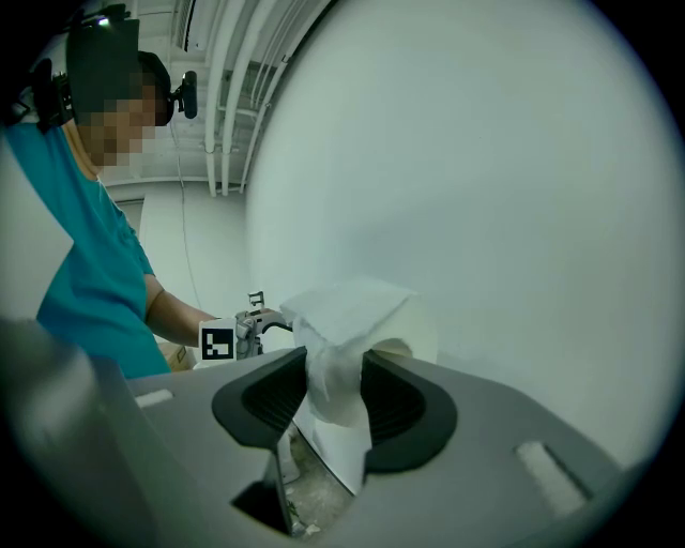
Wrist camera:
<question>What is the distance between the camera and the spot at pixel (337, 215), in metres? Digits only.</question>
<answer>0.363</answer>
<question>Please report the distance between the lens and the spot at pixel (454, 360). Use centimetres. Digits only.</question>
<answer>18.1</answer>
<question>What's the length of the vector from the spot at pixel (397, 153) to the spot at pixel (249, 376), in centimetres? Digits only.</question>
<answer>31.7</answer>
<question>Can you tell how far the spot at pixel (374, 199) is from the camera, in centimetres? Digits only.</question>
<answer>27.4</answer>
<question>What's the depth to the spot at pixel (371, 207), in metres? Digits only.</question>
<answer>0.280</answer>
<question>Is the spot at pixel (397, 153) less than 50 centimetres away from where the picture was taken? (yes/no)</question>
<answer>Yes</answer>
